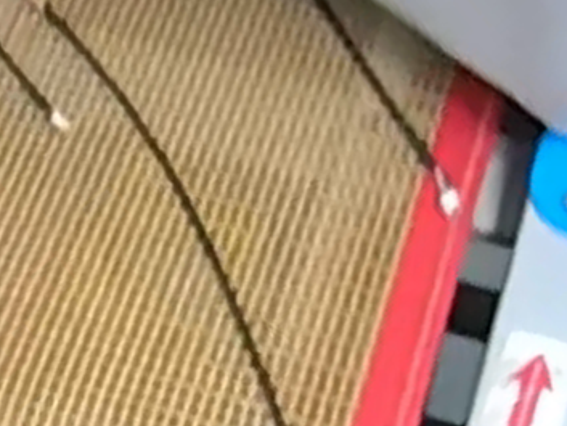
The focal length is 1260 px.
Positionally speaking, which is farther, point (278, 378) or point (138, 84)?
point (138, 84)

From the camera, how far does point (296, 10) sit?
518mm

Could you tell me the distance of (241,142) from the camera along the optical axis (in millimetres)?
488

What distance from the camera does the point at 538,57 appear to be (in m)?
0.435

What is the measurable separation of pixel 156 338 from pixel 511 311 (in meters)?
0.125

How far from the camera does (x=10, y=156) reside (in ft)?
1.578

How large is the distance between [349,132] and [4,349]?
0.505 feet

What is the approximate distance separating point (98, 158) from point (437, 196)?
0.423 feet

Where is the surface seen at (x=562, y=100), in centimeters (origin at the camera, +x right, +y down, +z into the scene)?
(9.4, -3.8, 43.4)

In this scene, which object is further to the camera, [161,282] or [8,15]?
[8,15]

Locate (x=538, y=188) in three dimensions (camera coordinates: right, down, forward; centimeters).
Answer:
(9.1, -0.8, 45.9)

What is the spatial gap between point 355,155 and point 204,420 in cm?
11.8

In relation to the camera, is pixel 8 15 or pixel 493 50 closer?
pixel 493 50

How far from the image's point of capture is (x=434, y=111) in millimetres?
492

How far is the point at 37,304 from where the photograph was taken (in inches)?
17.96

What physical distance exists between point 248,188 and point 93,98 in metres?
0.073

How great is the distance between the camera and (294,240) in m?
0.462

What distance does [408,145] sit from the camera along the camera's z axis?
19.00 inches

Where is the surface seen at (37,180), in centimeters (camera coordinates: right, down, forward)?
(-9.4, -1.2, 47.7)

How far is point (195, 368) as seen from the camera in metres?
0.442

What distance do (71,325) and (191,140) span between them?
0.088m
